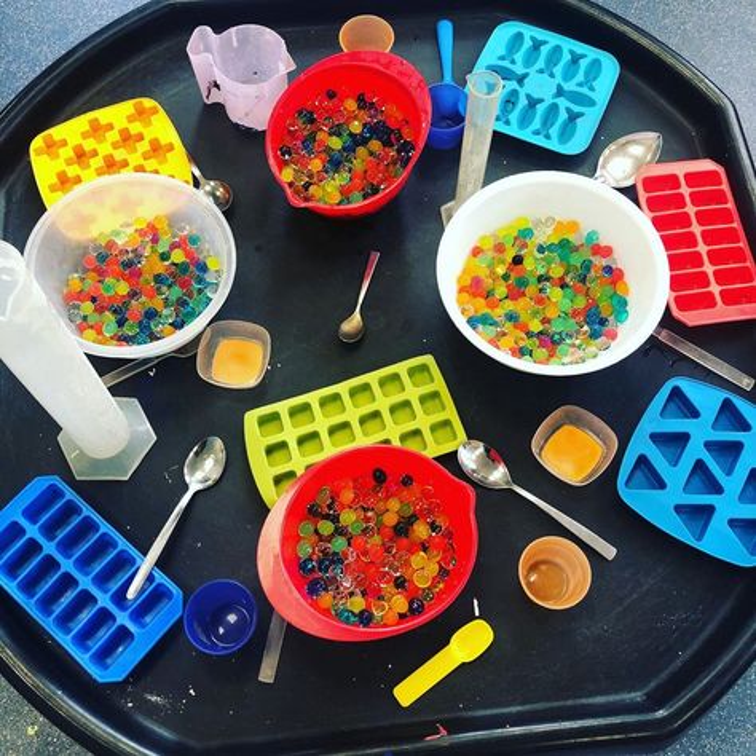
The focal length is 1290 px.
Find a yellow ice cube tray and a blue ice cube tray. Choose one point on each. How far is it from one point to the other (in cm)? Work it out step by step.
Yellow ice cube tray: pixel (351, 421), depth ≈ 138.3 cm
Blue ice cube tray: pixel (549, 85), depth ≈ 151.2 cm
Difference in the image plane ≈ 45.3 cm
Depth difference = 151.2 − 138.3 = 12.9 cm
Straight-line distance = √(difference in the image plane² + depth difference²) = √(45.3² + 12.9²) = 47.1 cm
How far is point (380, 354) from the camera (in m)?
1.44
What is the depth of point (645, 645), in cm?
134.9
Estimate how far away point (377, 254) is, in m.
1.47
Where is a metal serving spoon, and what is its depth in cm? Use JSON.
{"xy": [196, 480], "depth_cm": 137.3}
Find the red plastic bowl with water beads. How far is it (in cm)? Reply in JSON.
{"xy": [375, 560], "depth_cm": 133.2}
